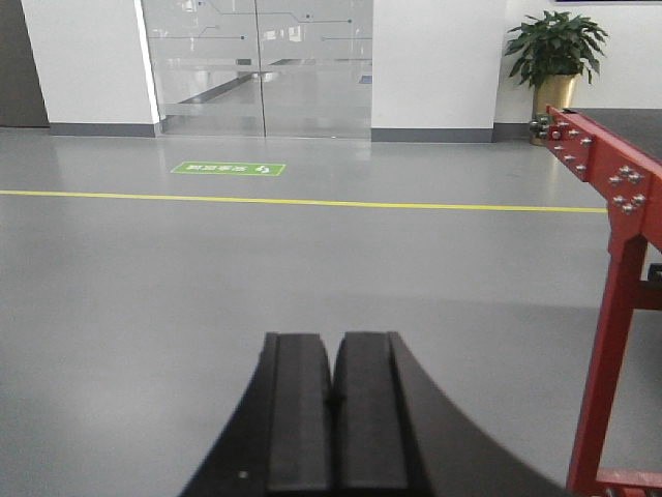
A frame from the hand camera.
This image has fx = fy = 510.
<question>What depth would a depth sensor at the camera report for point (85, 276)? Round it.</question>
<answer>2.1 metres</answer>
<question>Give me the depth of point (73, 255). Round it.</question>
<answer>2.2 metres</answer>
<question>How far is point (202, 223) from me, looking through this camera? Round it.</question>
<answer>2.6 metres</answer>
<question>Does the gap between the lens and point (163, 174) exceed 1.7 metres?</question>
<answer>Yep</answer>
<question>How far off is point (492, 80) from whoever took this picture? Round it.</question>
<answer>3.7 metres</answer>
